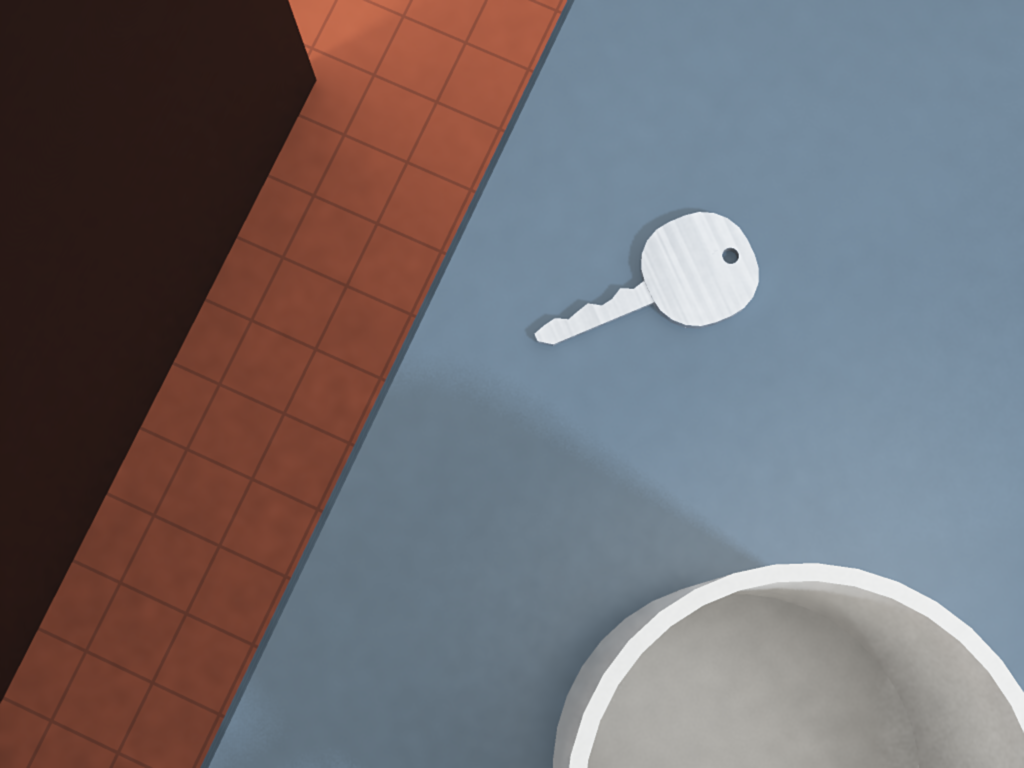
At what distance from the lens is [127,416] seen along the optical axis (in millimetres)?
1014

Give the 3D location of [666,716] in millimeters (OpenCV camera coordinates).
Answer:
(34, 73, 306)

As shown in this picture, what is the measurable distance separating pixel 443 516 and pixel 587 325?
0.055 m

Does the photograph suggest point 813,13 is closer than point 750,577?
No

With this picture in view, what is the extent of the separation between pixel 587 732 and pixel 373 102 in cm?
91.6

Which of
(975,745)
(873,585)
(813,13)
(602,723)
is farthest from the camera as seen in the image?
(813,13)

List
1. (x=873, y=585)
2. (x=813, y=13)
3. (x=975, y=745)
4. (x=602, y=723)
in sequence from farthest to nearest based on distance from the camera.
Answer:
(x=813, y=13) > (x=602, y=723) > (x=975, y=745) > (x=873, y=585)

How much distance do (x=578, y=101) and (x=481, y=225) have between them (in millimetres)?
39

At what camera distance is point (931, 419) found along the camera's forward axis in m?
0.322

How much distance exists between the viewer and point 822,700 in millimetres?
307

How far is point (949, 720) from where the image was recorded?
276 mm

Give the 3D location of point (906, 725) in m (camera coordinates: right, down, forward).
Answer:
(0.087, 0.075, 0.306)

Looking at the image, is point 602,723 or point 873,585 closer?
point 873,585

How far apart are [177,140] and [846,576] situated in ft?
2.362

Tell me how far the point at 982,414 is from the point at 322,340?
78.5cm

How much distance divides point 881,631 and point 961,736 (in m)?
0.025

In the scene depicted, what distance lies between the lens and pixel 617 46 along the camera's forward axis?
339 mm

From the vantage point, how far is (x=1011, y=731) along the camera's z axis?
0.242m

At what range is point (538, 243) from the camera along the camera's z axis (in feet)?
1.083

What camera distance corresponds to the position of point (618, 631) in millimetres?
290

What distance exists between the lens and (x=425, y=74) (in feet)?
3.619

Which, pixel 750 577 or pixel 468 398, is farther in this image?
pixel 468 398

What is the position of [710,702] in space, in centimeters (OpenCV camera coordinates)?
(4.4, 7.0, 30.7)
